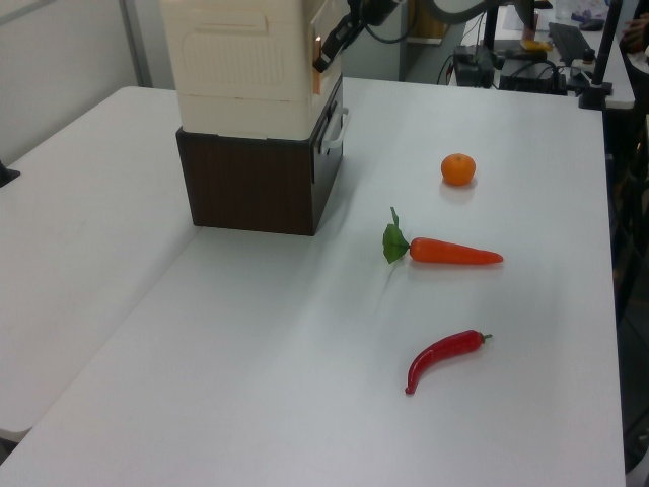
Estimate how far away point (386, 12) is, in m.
0.985
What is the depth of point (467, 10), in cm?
84.1
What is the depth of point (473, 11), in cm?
84.4
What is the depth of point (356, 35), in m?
1.022
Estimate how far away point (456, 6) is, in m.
0.837
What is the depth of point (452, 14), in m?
0.849
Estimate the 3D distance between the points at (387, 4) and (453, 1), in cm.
16.4
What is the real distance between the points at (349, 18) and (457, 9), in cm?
21.2
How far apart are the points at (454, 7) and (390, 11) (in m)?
0.176
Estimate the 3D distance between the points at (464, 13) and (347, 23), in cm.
22.1
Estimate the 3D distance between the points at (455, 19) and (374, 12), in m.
0.166
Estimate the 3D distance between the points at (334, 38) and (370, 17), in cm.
6.6
